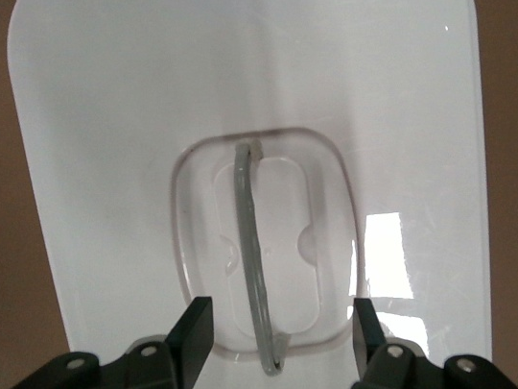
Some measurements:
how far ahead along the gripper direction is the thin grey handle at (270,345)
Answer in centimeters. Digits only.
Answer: 1.1
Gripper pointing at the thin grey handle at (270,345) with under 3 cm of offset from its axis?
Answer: Yes.
